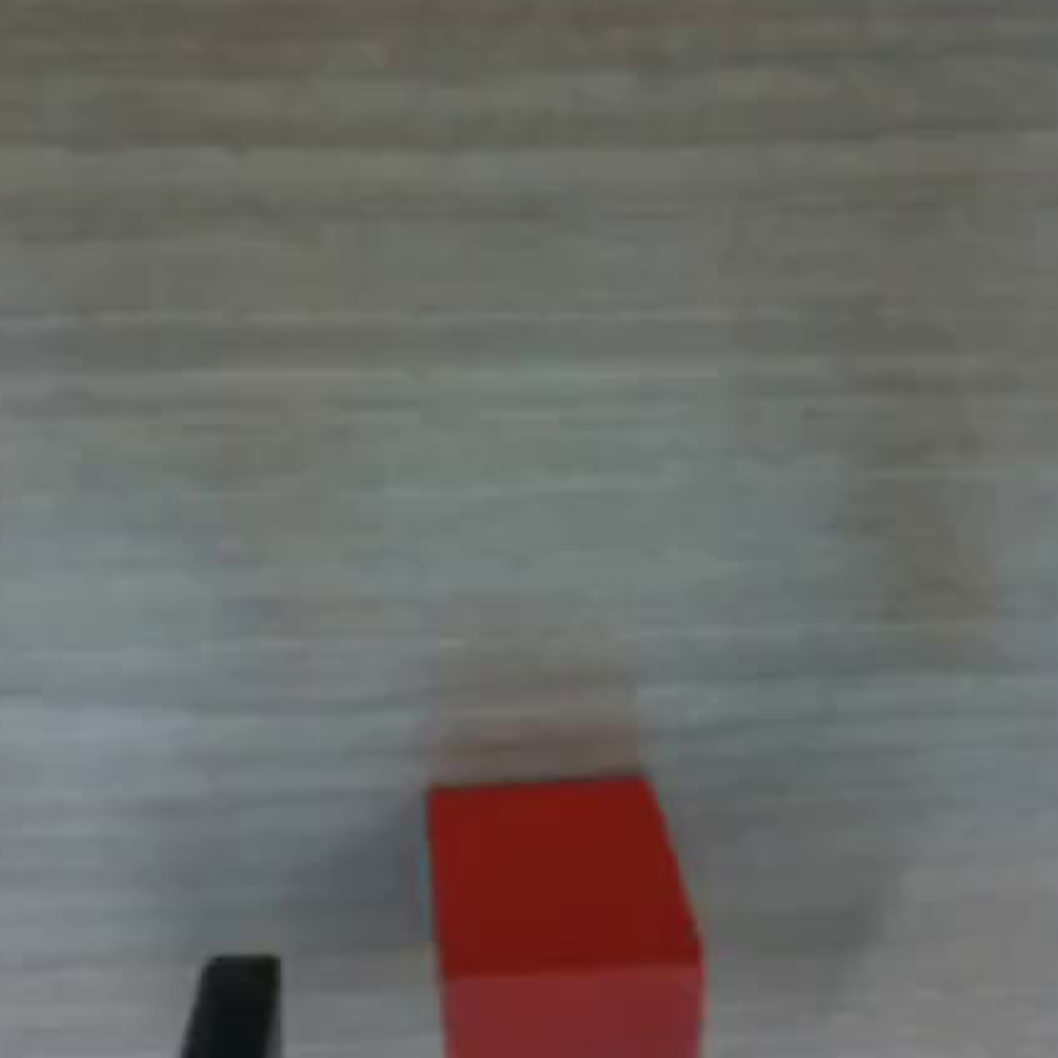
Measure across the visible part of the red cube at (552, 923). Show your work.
Actual span: about 2.5 cm
Opposite edges: (435, 930), (690, 916)
Span in the image = sqrt((690 - 435)^2 + (930 - 916)^2) = 255 px
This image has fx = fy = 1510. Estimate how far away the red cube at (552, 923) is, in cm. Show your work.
Depth = focal length * actual span / span in the image = 1510 * 2.5 / 255 = 14.8 cm
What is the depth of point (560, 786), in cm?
16.8
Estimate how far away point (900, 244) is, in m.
0.137
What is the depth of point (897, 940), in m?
0.184
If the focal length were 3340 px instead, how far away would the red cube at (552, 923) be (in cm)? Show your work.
Depth = focal length * actual span / span in the image = 3340 * 2.5 / 255 = 32.7 cm
